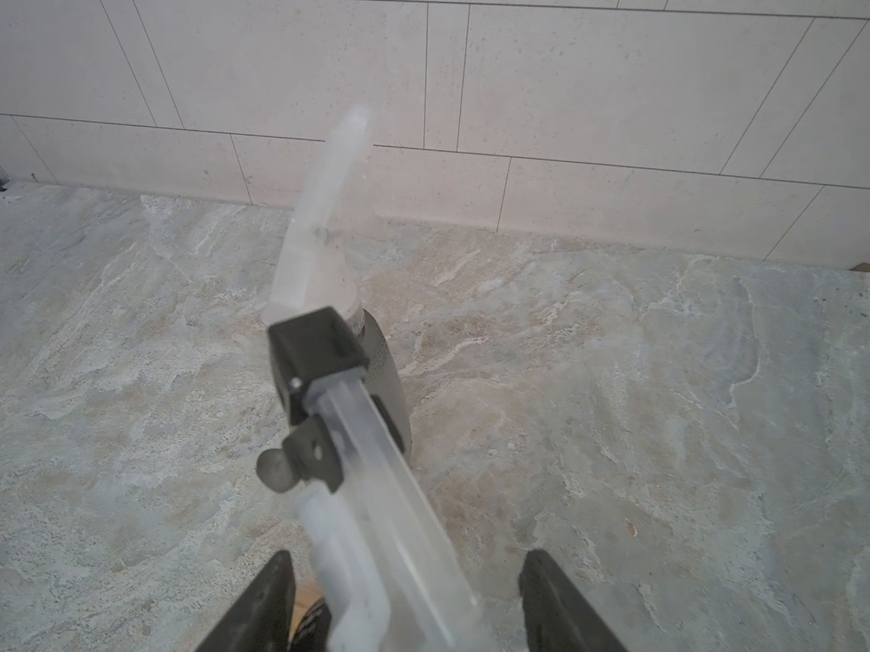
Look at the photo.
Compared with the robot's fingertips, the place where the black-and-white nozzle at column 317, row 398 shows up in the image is higher.
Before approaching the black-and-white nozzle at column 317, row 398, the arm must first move 0.027 m left and 0.024 m up.
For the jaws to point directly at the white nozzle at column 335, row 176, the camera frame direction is up.
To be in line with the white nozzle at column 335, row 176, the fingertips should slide 0.028 m left.
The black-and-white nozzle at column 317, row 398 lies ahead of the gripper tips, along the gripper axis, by 0.033 m.
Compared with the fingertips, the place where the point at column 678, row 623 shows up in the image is lower.
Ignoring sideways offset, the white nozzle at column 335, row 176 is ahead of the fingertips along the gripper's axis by 0.092 m.
